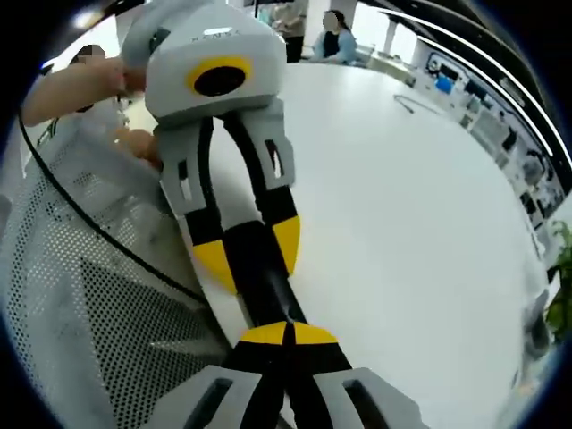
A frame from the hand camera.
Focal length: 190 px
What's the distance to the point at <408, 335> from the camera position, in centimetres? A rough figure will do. 13 cm.
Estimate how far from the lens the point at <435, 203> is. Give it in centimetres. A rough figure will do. 21 cm.
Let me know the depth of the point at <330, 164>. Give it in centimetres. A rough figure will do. 23 cm.
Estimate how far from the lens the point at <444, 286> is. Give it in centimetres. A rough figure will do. 16 cm.
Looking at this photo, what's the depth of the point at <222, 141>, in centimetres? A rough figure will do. 24 cm.
